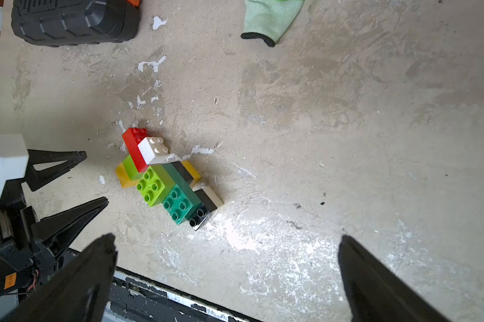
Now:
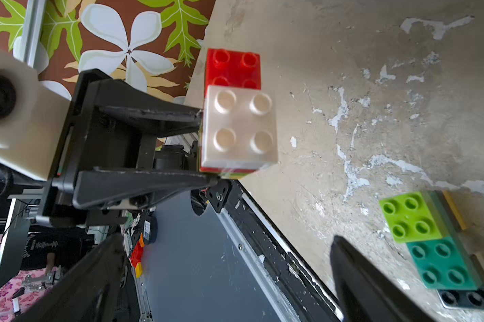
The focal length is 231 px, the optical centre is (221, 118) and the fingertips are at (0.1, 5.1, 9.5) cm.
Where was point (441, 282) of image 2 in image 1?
[180, 214]
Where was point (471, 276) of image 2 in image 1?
[190, 201]
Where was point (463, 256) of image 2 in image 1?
[186, 192]
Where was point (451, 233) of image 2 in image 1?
[177, 182]
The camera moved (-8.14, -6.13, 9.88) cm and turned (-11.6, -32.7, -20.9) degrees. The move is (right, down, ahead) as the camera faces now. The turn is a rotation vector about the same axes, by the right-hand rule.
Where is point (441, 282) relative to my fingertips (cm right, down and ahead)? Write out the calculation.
Same point in image 1: (180, 214)
Lens distortion: small
Without the rotation = (180, 214) rotated by (11.6, 32.7, 20.9) degrees = (289, 169)
Parallax in x = 289 - 441 = -152 px
Pixels from centre = 289 - 221 = 68 px
Depth = (focal length · move right - pixels from centre · move ahead) / parallax = (231 · (-8.14) - 68 · 9.88) / (-152) = (-1880.34 - 671.84) / (-152) = -2552.18 / (-152) = 16.8 cm
Right of the camera ≈ 16.0 cm
Down from the camera ≈ 11.2 cm
Offset = (right, down, depth) - fingertips = (16.0, 11.2, 16.8) - (0.1, 5.1, 9.5) = (15.9, 6.1, 7.3) cm
Between the fingers? no
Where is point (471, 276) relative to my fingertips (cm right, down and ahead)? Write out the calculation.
Same point in image 1: (190, 201)
Lens distortion: small
Without the rotation = (190, 201) rotated by (11.6, 32.7, 20.9) degrees = (304, 162)
Parallax in x = 304 - 471 = -167 px
Pixels from centre = 304 - 221 = 83 px
Depth = (focal length · move right - pixels from centre · move ahead) / parallax = (231 · (-8.14) - 83 · 9.88) / (-167) = (-1880.34 - 820.04) / (-167) = -2700.38 / (-167) = 16.2 cm
Right of the camera ≈ 17.6 cm
Down from the camera ≈ 10.4 cm
Offset = (right, down, depth) - fingertips = (17.6, 10.4, 16.2) - (0.1, 5.1, 9.5) = (17.5, 5.3, 6.7) cm
Between the fingers? no
